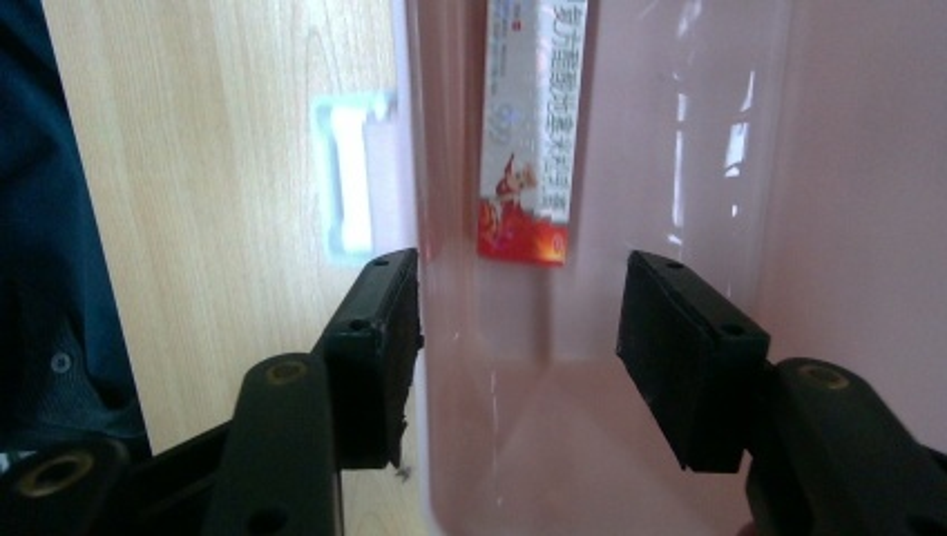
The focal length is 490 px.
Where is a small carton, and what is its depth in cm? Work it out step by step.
Pixel: (525, 135)
Endpoints: (483, 128), (575, 133)
Size in pixels = √((575 − 483)² + (133 − 128)²) = 92 px
Real size ≈ 3.9 cm
Distance from the camera = focal length × real size ÷ size in pixels = 490 × 3.9 ÷ 92 = 20.8 cm
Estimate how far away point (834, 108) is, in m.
0.194
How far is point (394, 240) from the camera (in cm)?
24.4
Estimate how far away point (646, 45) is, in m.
0.214
